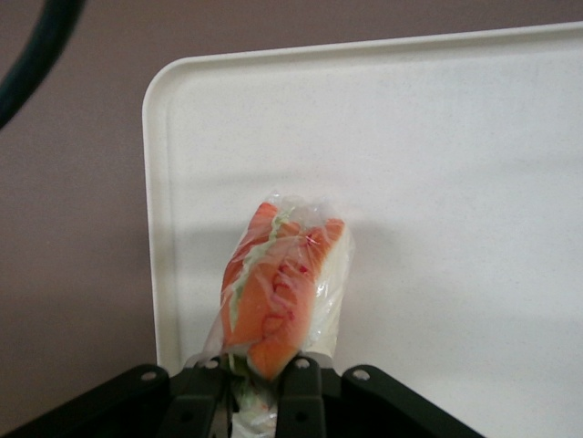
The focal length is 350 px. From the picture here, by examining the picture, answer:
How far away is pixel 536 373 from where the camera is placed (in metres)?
0.209

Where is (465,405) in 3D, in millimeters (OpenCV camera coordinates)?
(107, 113, 218)

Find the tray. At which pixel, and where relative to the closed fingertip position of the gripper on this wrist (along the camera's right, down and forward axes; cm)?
(473, 182), offset (11.7, -7.6, 4.2)

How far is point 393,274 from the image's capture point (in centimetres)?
21.9

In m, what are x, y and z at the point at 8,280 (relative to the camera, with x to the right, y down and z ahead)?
(-0.224, 0.044, 0.276)

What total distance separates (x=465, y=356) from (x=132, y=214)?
0.785ft

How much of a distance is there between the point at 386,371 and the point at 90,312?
0.218 meters

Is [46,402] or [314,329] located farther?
[46,402]

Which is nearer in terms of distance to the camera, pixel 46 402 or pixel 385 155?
pixel 385 155

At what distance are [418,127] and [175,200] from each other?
163mm

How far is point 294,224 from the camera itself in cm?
18.7

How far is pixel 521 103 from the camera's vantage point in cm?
19.7

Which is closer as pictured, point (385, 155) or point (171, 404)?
point (171, 404)

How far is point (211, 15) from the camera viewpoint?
0.224 meters

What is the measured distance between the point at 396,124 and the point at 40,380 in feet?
1.077

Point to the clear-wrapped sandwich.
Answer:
[281,287]

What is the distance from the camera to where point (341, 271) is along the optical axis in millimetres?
179

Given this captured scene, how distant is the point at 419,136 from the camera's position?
208 millimetres

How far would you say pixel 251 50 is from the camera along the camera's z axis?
8.75 inches
